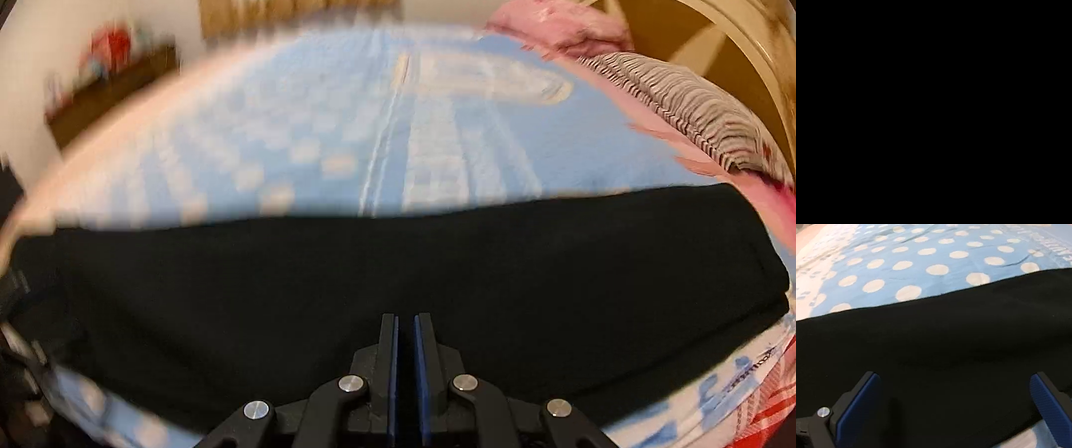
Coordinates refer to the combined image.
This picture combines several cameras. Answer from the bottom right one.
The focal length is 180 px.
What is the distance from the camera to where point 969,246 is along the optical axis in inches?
11.25

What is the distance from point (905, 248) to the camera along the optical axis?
30.2 cm

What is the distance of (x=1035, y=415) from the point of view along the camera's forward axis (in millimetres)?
108

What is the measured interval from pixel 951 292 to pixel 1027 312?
3.26 inches

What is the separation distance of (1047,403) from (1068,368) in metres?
0.08

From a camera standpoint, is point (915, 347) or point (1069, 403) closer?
point (1069, 403)

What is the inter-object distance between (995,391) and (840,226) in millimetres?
809

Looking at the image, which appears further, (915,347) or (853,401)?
(915,347)

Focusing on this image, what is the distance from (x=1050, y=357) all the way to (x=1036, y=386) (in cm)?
5.9

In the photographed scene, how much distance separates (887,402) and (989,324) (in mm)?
98

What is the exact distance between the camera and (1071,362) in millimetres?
129

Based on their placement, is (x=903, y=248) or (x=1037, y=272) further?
(x=903, y=248)

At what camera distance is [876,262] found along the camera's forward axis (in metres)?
0.28

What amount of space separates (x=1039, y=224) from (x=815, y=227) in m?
1.18

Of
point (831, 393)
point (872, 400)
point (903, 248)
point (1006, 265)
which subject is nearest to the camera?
point (872, 400)

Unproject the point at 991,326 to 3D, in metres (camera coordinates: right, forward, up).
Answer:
(0.045, 0.140, 0.007)

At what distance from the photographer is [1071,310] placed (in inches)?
5.92

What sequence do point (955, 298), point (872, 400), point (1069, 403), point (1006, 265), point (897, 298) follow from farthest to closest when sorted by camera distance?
1. point (1006, 265)
2. point (897, 298)
3. point (955, 298)
4. point (872, 400)
5. point (1069, 403)

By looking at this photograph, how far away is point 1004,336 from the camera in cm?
13.6

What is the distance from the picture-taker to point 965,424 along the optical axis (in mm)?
112

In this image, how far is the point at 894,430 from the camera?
11.2cm

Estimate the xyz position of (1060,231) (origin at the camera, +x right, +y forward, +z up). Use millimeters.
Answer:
(361, 369, 303)

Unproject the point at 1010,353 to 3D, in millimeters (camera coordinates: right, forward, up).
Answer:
(60, 135, -15)
